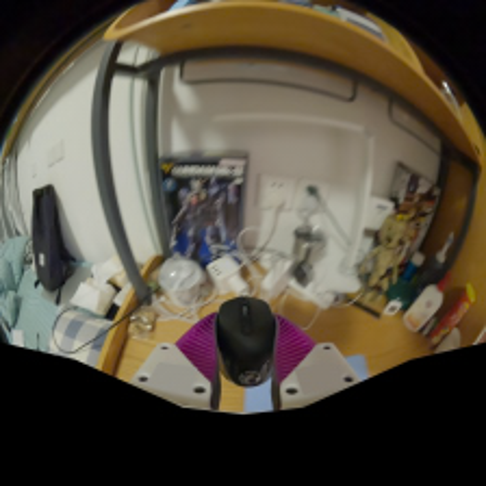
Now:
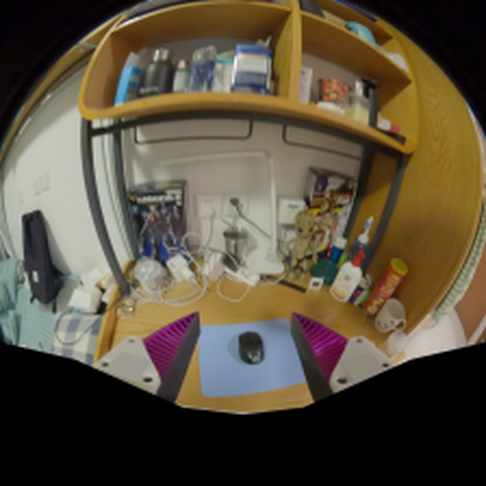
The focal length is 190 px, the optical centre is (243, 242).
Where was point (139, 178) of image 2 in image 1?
[180, 145]
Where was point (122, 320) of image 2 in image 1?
[135, 340]
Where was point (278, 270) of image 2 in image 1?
[353, 288]
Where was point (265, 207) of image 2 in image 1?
[350, 203]
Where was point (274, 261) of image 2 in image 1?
[349, 276]
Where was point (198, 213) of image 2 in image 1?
[260, 201]
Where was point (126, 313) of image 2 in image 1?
[142, 331]
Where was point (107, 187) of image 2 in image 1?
[133, 154]
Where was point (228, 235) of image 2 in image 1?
[301, 235]
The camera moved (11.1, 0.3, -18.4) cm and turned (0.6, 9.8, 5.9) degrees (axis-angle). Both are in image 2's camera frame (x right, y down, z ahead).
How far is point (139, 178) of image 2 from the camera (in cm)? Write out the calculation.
Same point in image 1: (180, 145)
Lens distortion: too large to triangulate
Estimated depth ≈ 55.8 cm
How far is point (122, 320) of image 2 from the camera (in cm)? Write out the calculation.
Same point in image 1: (135, 340)
Lens distortion: too large to triangulate
Estimated depth ≈ 46.8 cm
